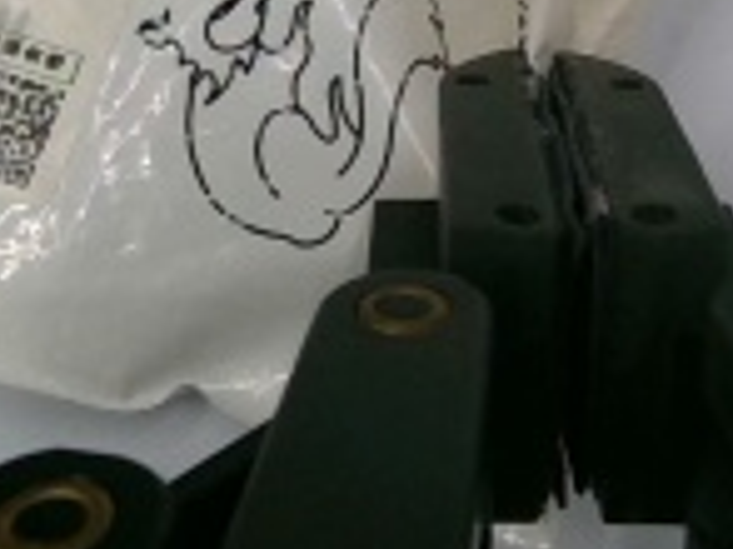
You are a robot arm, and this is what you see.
(1) From this vantage point, how far off is the small white plastic bag at (x=236, y=77)? [centimetres] Digits only.
Solution: 11.5
(2) Would you say point (x=147, y=2) sits under 6 cm away from the camera? Write 1 for yes and 0 for no.
Solution: 0
(3) Out of point (x=47, y=421) and point (x=590, y=341), which is closer in?
Solution: point (x=590, y=341)
(4) Checking: how far is point (x=640, y=381) from my camera right now? [centimetres] Digits only.
Solution: 7.8
(5) What is the direct line distance between the small white plastic bag at (x=236, y=77) and point (x=147, y=2)? [centimetres] Digits only.
Solution: 1.4
(6) Which one's further back, point (x=62, y=441) or point (x=511, y=207)?
Solution: point (x=62, y=441)
(7) Is distance camera to point (x=137, y=346) smaller than 20 cm? Write 1 for yes and 0 for no.
Solution: 1
